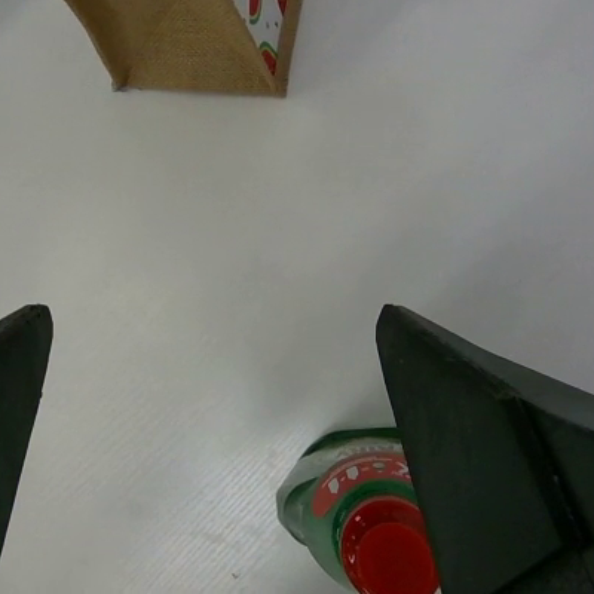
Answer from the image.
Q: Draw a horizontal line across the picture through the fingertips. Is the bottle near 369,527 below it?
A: Yes.
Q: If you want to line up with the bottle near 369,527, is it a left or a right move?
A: It's right for the bottle near 369,527.
